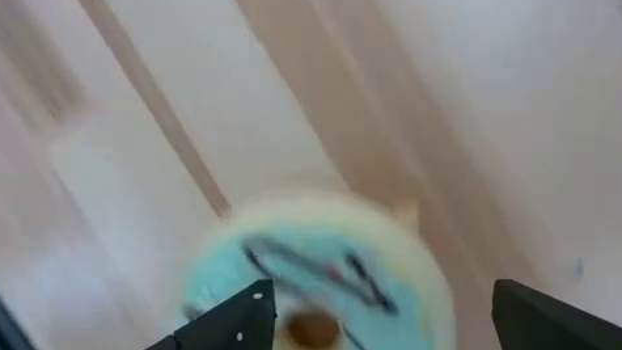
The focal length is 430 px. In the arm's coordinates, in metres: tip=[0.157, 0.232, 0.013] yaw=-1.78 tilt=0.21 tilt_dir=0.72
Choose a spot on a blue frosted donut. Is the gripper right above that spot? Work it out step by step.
Blue frosted donut: at (316, 332)
Where the gripper would land: (385, 295)
Gap right in the image ≈ -0.018 m
Gap up in the image ≈ -0.012 m
Image right, in the arm's axes = (cos(yaw), sin(yaw)) = (cos(-1.78), sin(-1.78)) = (-0.208, -0.978)
Image up, in the arm's axes = (-sin(yaw), cos(yaw)) = (0.978, -0.208)
Move = gap right × image right + gap up × image up = -0.018 × (-0.208, -0.978) + (-0.012) × (0.978, -0.208) = (-0.008, 0.020) m
New position = tip + move = (0.157, 0.232) + (-0.008, 0.020) = (0.149, 0.252) m
Distance to move = √((-0.008)² + 0.020²) = 0.022 m
Lined up (within 0.02 m)? 0.022 ≥ 0.02, so no
